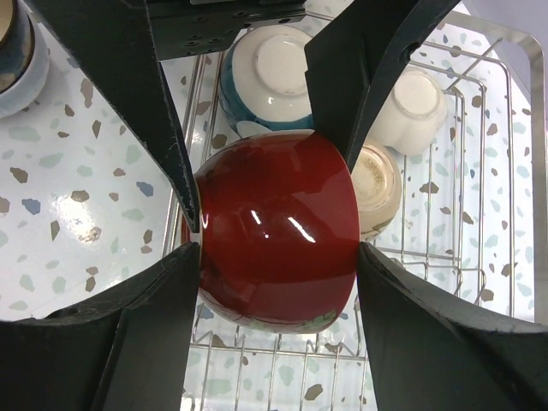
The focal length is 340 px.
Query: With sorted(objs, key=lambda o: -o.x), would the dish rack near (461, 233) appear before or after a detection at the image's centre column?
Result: before
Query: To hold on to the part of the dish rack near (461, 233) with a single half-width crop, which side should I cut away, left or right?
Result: left
